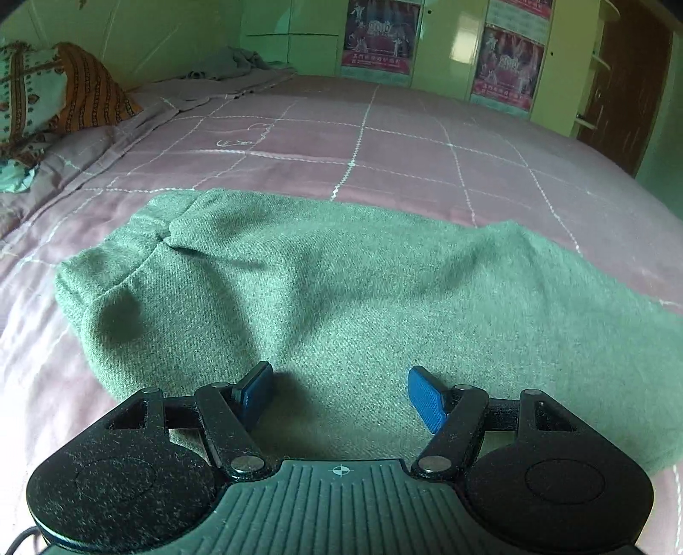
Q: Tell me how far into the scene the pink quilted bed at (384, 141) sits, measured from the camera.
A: About 46.5 cm
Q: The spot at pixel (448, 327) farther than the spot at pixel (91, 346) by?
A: About 6.8 cm
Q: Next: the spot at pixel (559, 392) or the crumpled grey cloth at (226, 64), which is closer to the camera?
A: The spot at pixel (559, 392)
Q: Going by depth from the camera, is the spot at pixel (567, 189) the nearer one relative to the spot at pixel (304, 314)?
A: No
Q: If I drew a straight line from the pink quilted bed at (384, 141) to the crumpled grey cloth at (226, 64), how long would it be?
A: About 87.2 cm
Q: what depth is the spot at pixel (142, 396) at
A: About 8.3 cm
